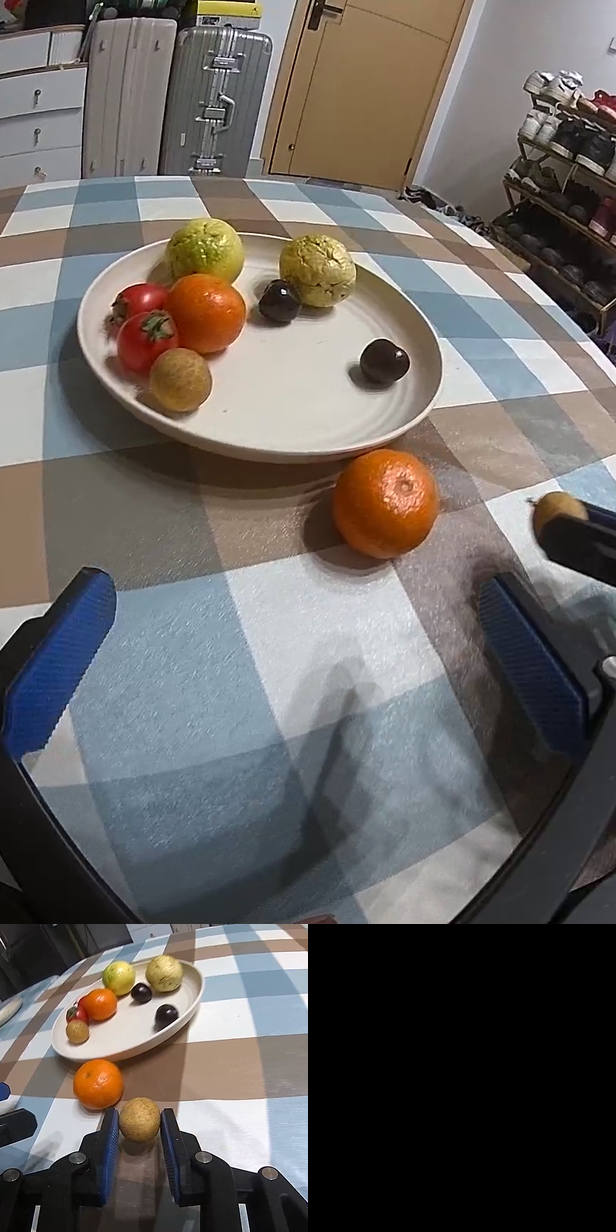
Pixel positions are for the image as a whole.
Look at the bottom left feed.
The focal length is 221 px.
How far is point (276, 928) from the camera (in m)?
0.326
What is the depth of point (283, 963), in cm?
23.6
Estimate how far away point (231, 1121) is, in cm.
13.5
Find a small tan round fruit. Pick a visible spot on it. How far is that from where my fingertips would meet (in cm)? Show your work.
Where the fingertips would meet: pixel (140, 1123), depth: about 12.9 cm
Small tan round fruit: pixel (140, 1119), depth: about 11.5 cm
Forward = object depth - fingertip depth = 11.5 - 12.9 = -1.4 cm
Right of the fingertips: about 0.0 cm
Down from the fingertips: about -0.6 cm
Distance = sqrt(forward^2 + right^2 + down^2) = sqrt((-1.4)^2 + 0.0^2 + (-0.6)^2) = 1.5 cm
